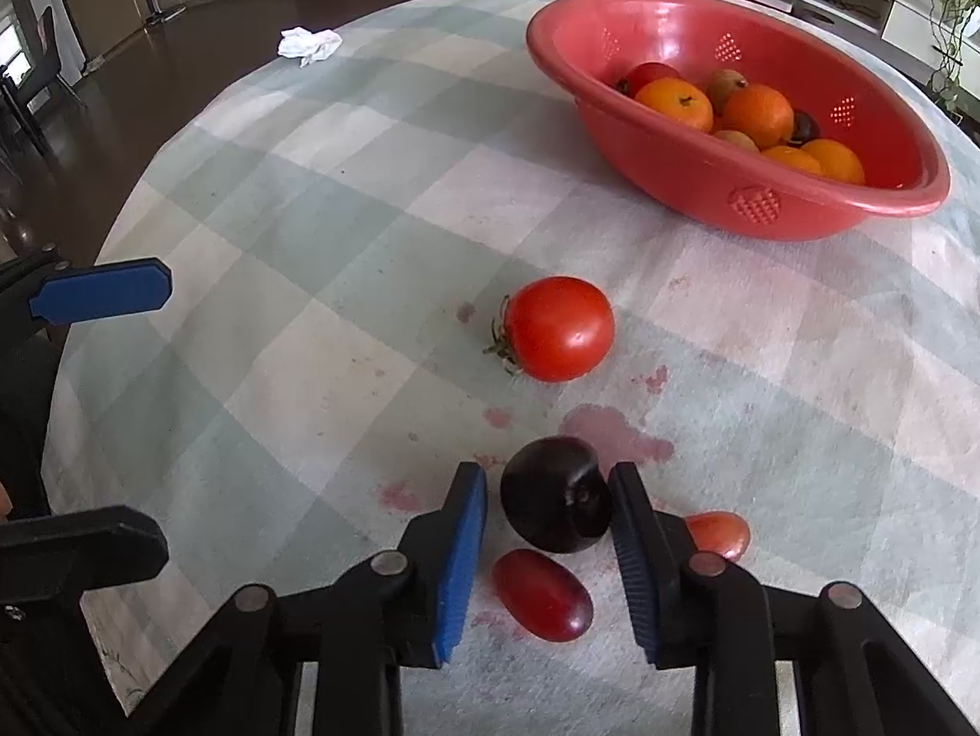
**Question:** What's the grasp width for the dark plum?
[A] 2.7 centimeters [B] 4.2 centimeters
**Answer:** [A] 2.7 centimeters

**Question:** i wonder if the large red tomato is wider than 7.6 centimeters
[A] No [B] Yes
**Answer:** [A] No

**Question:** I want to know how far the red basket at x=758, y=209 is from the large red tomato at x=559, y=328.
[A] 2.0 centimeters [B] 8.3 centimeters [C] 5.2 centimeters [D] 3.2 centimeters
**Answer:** [B] 8.3 centimeters

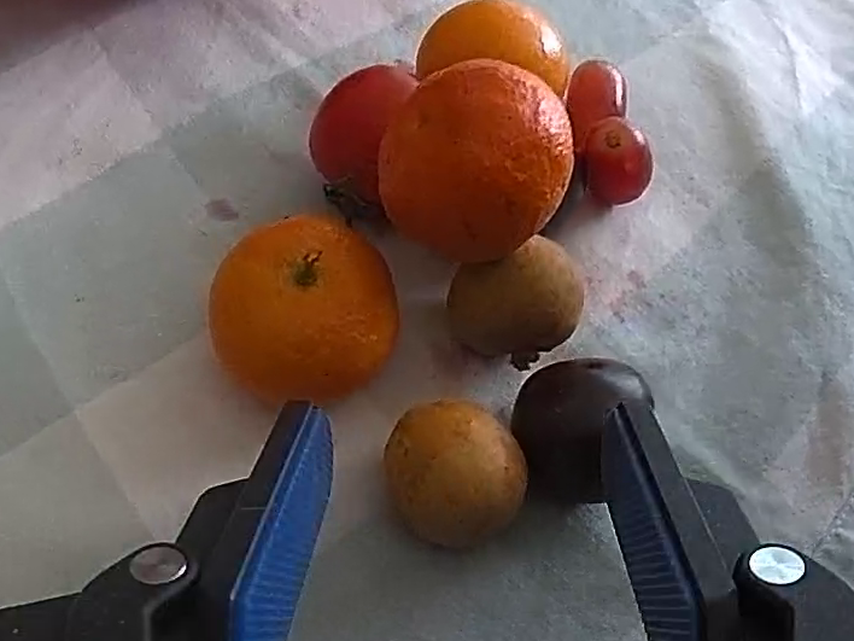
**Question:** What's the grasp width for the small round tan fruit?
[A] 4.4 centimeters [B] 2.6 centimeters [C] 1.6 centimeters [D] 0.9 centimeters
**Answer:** [B] 2.6 centimeters

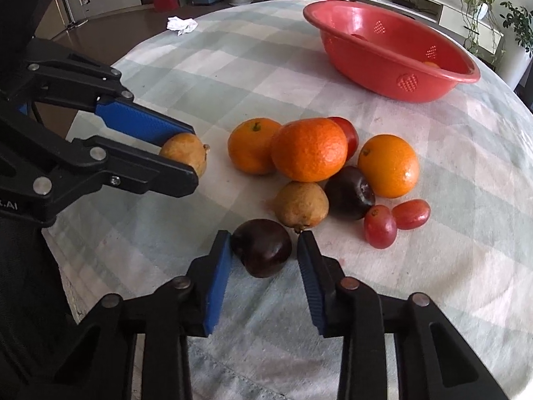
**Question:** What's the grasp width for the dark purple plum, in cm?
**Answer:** 2.6 centimeters

